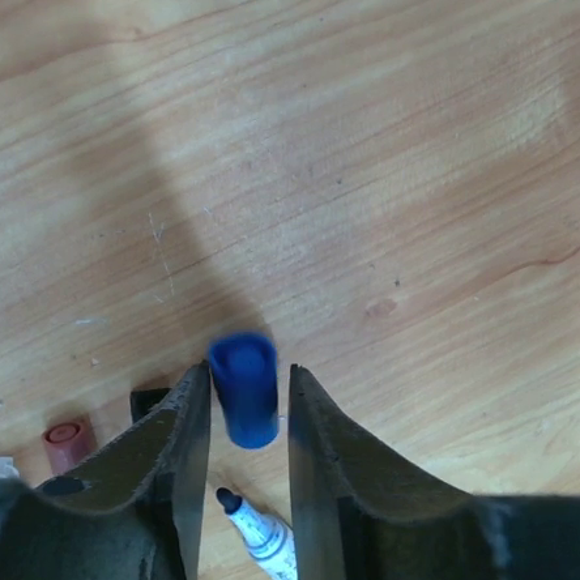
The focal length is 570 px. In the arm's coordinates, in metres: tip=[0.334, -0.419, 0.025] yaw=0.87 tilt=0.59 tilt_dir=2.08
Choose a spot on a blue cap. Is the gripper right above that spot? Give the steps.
Blue cap: pixel (243, 352)
Going straight down, the gripper lands at: (250, 376)
Offset right in the image ≈ -0.003 m
Offset up in the image ≈ 0.010 m
Image right, in the arm's axes = (cos(yaw), sin(yaw)) = (cos(0.87), sin(0.87)) = (0.645, 0.764)
Image up, in the arm's axes = (-sin(yaw), cos(yaw)) = (-0.764, 0.645)
Move = offset right × image right + offset up × image up = -0.003 × (0.645, 0.764) + 0.010 × (-0.764, 0.645) = (-0.010, 0.004) m
New position = tip + move = (0.334, -0.419) + (-0.010, 0.004) = (0.324, -0.415) m
Length of the move = √((-0.010)² + 0.004²) = 0.011 m
Lined up (within 0.02 m)? 0.011 < 0.02, so yes
